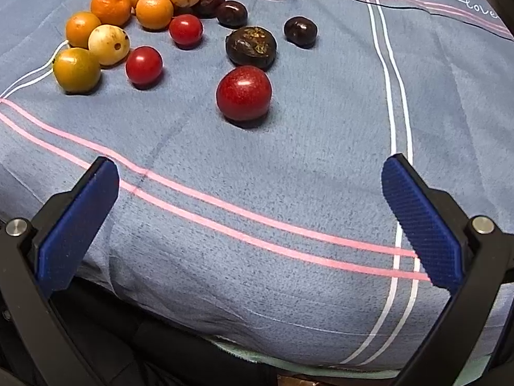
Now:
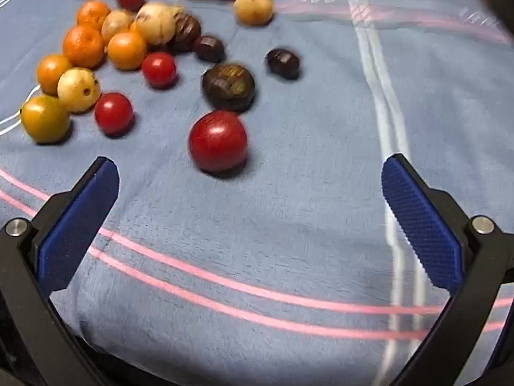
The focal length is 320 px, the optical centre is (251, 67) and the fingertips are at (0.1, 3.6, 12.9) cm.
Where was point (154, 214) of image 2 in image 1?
[186, 155]
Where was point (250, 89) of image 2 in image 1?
[272, 50]
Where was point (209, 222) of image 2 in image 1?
[236, 164]
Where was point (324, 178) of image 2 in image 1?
[338, 134]
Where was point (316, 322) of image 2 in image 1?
[330, 255]
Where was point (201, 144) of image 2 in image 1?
[230, 95]
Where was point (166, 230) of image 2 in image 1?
[197, 169]
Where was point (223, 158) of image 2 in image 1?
[249, 109]
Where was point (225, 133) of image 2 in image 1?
[253, 85]
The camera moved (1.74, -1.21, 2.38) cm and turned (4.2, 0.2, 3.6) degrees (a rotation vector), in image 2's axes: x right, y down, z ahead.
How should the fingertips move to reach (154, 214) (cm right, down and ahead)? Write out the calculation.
In image 1: (186, 155)
Lens distortion: too large to triangulate
Depth ≈ 15.8 cm
Right of the camera ≈ -5.4 cm
Down from the camera ≈ 8.2 cm
From the fingertips = (right, down, depth) - fingertips = (-5.4, 8.2, 15.8) - (0.1, 3.6, 12.9) = (-5.5, 4.6, 2.9) cm
Between the fingers? no
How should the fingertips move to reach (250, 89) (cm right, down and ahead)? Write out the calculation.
In image 1: (272, 50)
Lens distortion: small
With the camera's turn undone = (272, 50) rotated by (-4.2, -0.2, -3.6) degrees = (270, 72)
Parallax in x = 270 - 250 = 20 px
Pixels from centre = 270 - 251 = 19 px
Depth = (focal length * move right - pixels from centre * move ahead) / parallax = (320 * 1.74 - 19 * 2.38) / 20 = (556.8 - 45.22) / 20 = 511.58 / 20 = 25.6 cm
Right of the camera = (x - centre x) * depth / focal length = (250 - 251) * 25.6 / 320 = -0.1 cm
Down from the camera = (y - centre y) * depth / focal length = (89 - 67) * 25.6 / 320 = 1.8 cm
From the fingertips = (right, down, depth) - fingertips = (-0.1, 1.8, 25.6) - (0.1, 3.6, 12.9) = (-0.2, -1.8, 12.7) cm
Between the fingers? no
